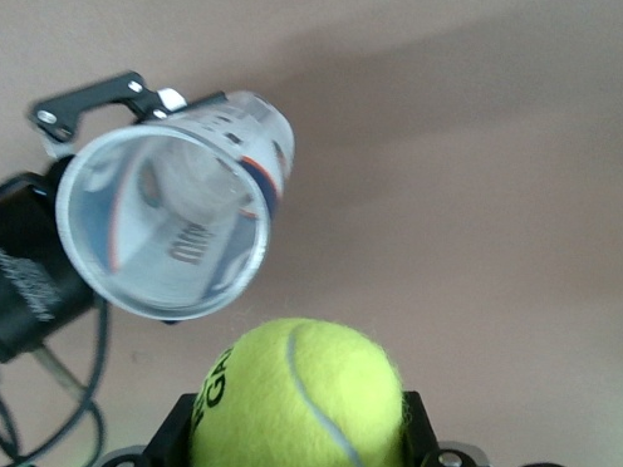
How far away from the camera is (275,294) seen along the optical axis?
0.501 metres

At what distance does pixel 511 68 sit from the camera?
365mm

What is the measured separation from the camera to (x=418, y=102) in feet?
1.274

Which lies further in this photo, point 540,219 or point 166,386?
point 166,386

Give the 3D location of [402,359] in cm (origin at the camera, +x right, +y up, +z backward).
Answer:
(9.7, -13.5, -51.4)

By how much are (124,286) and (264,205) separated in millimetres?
75

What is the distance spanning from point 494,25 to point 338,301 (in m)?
0.285

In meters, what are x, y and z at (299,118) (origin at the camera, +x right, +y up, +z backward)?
(-0.010, 0.097, -0.410)

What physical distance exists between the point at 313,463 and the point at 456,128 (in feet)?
1.090

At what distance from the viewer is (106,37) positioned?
15.91 inches

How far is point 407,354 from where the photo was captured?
1.672 feet

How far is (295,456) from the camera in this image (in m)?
0.117

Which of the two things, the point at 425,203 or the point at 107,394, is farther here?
the point at 107,394

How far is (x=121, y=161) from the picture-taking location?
0.749 feet

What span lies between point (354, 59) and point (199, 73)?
0.130 m

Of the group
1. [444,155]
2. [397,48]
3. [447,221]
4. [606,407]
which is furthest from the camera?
[606,407]

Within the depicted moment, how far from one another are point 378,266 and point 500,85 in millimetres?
193

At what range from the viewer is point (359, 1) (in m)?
0.361

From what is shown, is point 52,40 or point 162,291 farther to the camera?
point 52,40

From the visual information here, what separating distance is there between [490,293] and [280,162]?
0.918 feet

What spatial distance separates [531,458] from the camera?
1.820 ft

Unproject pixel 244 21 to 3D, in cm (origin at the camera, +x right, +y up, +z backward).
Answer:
(-5.2, 16.5, -38.1)

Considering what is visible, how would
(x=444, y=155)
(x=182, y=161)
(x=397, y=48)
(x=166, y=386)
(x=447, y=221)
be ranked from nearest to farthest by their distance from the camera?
1. (x=182, y=161)
2. (x=397, y=48)
3. (x=444, y=155)
4. (x=447, y=221)
5. (x=166, y=386)
